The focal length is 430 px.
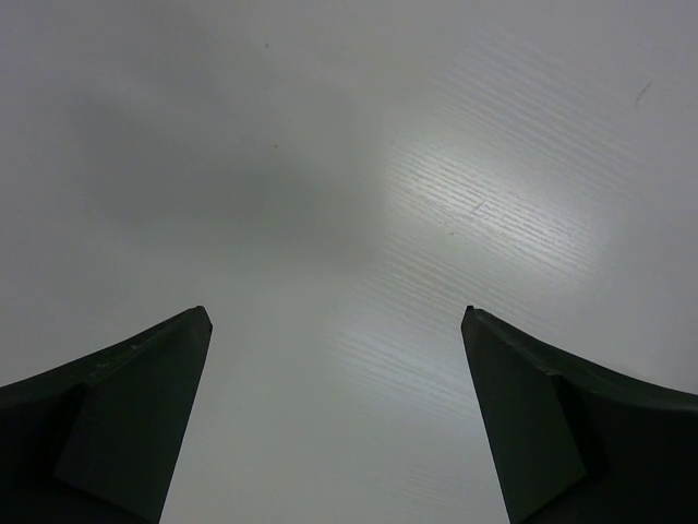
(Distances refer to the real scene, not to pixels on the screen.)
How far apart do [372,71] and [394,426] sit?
0.236 metres

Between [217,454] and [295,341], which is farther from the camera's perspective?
[217,454]

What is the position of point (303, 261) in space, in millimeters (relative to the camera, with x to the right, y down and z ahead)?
(-31, -1, 266)

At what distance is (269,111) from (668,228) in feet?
0.838

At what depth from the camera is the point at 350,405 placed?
301 mm

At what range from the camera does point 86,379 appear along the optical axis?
0.274 feet

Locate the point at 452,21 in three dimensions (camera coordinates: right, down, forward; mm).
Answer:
(53, -129, 226)

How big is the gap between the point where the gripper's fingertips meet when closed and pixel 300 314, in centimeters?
13.2

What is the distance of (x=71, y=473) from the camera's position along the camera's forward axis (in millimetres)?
76

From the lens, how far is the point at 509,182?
25.5cm

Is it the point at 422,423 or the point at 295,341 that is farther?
the point at 422,423

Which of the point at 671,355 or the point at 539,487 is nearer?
the point at 539,487

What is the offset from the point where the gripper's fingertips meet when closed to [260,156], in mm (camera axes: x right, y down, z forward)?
(-47, -79, 96)

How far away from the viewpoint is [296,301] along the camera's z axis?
10.81 inches

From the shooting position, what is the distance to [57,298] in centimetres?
26.9

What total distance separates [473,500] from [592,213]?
235 mm

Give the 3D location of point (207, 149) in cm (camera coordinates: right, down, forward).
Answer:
(-8.3, -6.5, 24.3)

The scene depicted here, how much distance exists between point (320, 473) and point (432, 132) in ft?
0.835

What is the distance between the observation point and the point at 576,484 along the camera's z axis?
0.074m

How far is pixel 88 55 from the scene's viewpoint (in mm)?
226

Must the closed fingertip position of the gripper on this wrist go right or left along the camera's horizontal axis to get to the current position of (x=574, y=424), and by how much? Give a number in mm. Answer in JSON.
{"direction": "right", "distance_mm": 45}

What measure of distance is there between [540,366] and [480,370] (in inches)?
1.59

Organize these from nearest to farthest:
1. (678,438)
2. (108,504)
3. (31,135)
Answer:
(678,438), (108,504), (31,135)

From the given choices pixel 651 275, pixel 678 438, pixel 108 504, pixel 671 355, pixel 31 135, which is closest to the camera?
pixel 678 438

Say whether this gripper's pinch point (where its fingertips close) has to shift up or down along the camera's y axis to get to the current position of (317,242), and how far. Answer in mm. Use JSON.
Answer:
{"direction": "up", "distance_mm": 31}

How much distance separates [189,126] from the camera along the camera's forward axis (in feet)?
0.784

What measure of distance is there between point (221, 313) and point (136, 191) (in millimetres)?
90
